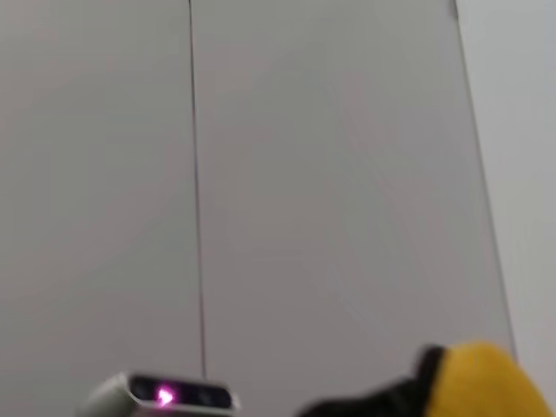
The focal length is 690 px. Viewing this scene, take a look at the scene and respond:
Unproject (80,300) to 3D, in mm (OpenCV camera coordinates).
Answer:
(-193, 89, 671)

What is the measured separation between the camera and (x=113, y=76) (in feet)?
2.448

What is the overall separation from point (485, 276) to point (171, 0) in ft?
1.642

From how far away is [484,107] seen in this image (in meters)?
0.905

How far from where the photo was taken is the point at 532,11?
0.815 meters

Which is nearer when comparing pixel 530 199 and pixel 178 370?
pixel 178 370

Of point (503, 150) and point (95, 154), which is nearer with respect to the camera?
point (95, 154)

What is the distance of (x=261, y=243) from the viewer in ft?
2.482

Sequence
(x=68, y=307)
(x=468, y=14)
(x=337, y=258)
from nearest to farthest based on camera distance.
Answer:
(x=68, y=307) → (x=337, y=258) → (x=468, y=14)

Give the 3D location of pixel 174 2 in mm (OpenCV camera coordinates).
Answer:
(-120, -239, 798)

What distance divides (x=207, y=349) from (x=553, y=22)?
1.713ft

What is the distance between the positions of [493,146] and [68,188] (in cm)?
52.6

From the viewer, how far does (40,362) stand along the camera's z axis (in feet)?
2.107

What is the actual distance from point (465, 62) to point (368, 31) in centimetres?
14.8

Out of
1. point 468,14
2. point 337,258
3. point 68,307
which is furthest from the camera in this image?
point 468,14

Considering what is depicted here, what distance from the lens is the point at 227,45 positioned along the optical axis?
0.809 metres

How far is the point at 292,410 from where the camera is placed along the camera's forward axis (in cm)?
71.3

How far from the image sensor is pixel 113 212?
0.706 meters

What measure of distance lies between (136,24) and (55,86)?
0.394 feet

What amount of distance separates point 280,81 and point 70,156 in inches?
10.46

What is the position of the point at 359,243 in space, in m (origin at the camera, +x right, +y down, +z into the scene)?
(0.094, 0.040, 0.803)

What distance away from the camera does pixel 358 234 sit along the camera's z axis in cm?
80.5

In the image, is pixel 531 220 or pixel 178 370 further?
pixel 531 220
